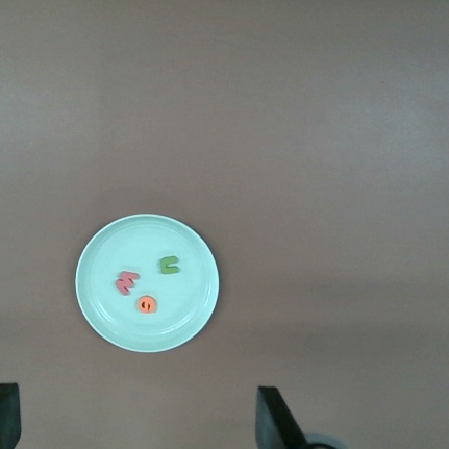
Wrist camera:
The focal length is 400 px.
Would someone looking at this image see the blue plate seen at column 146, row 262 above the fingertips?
yes

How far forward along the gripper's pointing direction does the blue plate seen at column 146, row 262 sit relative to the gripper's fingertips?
413 millimeters

